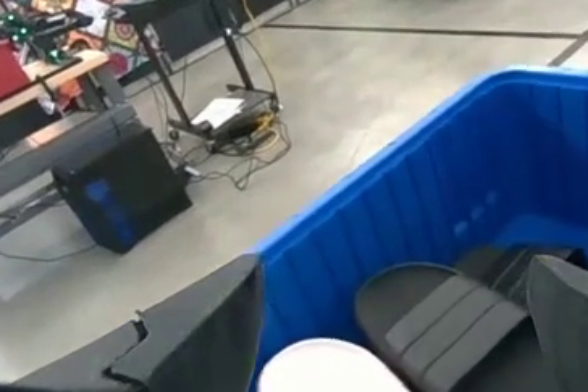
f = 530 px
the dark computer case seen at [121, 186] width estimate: 50 centimeters.
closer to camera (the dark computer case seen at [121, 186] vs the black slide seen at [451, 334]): The black slide.
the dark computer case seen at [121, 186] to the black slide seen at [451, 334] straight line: 247 centimeters.
